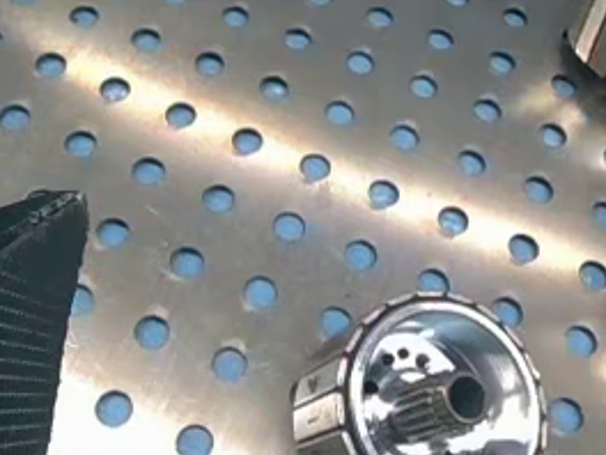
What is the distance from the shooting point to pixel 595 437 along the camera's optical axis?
0.569 feet

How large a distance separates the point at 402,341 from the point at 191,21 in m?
0.09

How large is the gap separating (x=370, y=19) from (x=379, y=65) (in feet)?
0.05

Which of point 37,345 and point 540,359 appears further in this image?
point 540,359

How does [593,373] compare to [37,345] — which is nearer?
[37,345]

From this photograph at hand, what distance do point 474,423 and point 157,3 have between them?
120 mm

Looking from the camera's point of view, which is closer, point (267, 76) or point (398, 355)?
point (398, 355)

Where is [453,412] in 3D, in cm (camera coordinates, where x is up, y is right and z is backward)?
(-2.8, 2.3, -14.2)

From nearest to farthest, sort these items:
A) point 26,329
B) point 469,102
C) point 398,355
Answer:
point 26,329, point 398,355, point 469,102

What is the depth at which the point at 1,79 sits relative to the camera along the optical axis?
0.19 metres

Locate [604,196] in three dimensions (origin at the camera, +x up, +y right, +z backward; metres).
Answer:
(0.007, 0.066, -0.201)

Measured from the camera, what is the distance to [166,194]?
18.3 cm

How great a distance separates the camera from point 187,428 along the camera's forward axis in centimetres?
16.1

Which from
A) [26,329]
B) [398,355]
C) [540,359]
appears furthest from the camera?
[540,359]

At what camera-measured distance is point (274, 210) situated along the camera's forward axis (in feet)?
0.61

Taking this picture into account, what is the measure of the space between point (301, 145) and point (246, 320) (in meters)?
0.04

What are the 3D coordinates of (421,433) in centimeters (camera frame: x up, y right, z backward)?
(-3.2, 1.8, -14.8)

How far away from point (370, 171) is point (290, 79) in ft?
0.09

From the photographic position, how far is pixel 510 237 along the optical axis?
19.2cm

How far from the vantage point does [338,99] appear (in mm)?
202

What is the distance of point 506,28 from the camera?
0.726 feet

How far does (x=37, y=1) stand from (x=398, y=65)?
84mm

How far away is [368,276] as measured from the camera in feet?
0.60
